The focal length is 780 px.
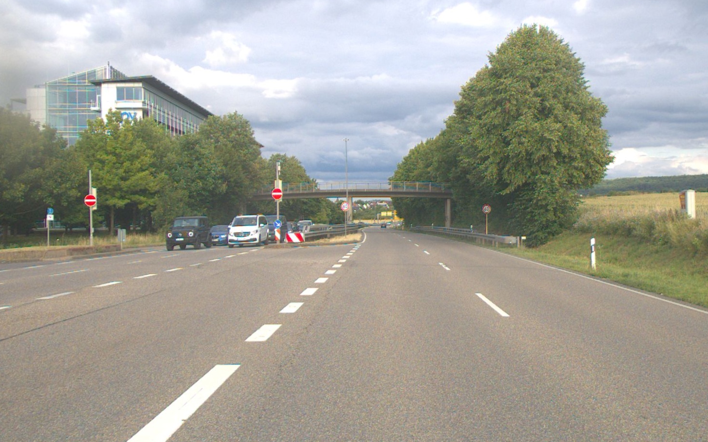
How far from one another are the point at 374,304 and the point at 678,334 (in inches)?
219

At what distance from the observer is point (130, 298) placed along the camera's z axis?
1544 centimetres

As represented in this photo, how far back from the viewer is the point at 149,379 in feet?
25.0

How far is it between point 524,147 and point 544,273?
78.3 feet

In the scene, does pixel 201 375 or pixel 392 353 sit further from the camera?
pixel 392 353

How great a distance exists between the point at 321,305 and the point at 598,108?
1515 inches

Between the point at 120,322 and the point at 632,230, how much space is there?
27.2 m

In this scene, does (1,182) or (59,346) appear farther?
(1,182)

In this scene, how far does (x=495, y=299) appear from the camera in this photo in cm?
1516

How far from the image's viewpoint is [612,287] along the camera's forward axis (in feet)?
58.6

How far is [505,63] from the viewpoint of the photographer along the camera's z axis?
47.1 meters

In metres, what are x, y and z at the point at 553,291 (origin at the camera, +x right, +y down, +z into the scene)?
(4.42, 1.49, 17.01)

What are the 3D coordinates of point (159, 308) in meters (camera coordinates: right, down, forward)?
(-3.39, 1.46, 13.86)

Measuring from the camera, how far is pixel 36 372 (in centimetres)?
799

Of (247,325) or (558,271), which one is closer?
(247,325)

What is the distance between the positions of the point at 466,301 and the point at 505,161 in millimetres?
33983

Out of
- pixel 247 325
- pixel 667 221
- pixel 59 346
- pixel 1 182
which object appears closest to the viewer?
pixel 59 346

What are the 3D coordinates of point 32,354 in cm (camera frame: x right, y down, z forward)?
(-365, 145, 911)

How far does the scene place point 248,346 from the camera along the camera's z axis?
958cm

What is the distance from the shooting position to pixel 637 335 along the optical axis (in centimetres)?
1045

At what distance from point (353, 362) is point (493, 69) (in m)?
41.7

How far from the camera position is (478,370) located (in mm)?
7909

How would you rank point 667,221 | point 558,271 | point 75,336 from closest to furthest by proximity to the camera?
point 75,336, point 558,271, point 667,221
